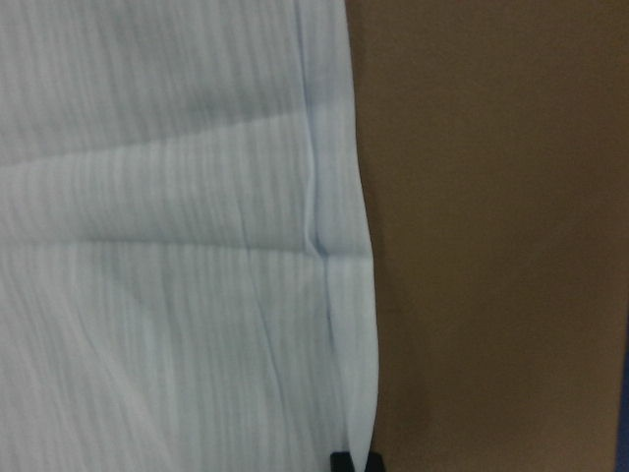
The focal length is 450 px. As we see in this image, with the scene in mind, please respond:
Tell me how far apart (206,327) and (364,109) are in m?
0.087

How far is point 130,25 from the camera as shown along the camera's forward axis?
0.454 feet

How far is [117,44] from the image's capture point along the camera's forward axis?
0.140 meters

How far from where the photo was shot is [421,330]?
0.148m

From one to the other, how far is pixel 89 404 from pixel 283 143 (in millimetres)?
112

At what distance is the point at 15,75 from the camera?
0.143m

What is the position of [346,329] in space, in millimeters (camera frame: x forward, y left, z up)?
(148, -10, -31)

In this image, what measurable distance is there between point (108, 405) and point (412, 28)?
158mm

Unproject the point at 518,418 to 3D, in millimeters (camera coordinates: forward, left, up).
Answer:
(151, -67, -61)

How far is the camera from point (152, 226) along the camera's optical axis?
147 mm

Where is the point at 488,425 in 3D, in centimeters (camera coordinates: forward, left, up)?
(15.2, -5.8, -6.4)

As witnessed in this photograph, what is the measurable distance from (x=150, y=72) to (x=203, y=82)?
17mm

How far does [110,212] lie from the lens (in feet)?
0.482

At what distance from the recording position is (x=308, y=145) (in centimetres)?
14.0

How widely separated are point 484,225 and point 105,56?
12.9 cm

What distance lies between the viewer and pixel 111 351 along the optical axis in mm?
152

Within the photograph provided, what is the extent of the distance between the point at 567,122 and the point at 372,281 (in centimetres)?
7.6

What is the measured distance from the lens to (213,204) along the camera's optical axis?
5.69 inches
